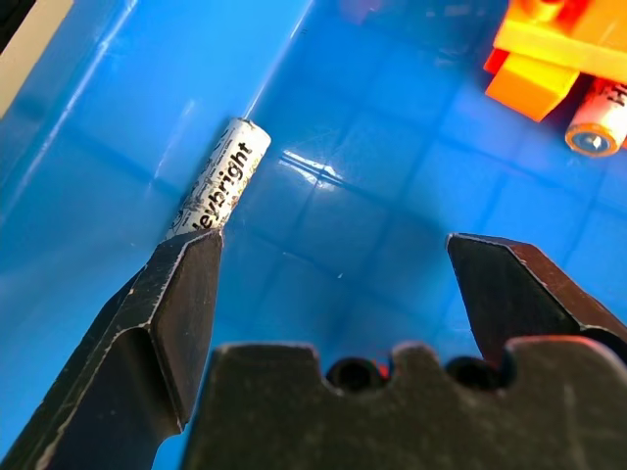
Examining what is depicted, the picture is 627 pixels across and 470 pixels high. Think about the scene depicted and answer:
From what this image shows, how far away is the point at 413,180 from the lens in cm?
12.9

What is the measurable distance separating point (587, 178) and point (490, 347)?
7.5 cm

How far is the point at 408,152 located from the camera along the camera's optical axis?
13.1cm

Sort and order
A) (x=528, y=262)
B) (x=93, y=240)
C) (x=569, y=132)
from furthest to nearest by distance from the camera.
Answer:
(x=569, y=132), (x=93, y=240), (x=528, y=262)

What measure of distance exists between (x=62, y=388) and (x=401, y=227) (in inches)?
3.96

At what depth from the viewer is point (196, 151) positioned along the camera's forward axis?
12.4cm

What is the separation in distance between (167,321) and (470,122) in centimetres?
11.5

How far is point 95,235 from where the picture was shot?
97 mm

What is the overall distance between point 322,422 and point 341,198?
0.303 feet

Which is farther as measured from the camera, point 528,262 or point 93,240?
point 93,240

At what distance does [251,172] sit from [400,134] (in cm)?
5.2

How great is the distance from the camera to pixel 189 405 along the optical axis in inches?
2.85

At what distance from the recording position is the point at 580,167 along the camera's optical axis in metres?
0.124

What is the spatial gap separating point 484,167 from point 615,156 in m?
0.041

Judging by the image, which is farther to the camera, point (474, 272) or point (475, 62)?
point (475, 62)

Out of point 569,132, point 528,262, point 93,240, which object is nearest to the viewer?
point 528,262

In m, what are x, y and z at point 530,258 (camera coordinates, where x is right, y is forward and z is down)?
(0.044, 0.076, 0.005)

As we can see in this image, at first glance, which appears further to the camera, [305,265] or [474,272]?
[305,265]

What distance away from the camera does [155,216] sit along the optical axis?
113mm

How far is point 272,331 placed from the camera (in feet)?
0.410

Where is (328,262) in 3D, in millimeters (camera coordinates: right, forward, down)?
(7, 127, 10)

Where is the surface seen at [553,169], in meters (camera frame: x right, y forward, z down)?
(0.080, 0.125, -0.021)

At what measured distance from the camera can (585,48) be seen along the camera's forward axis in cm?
10.7
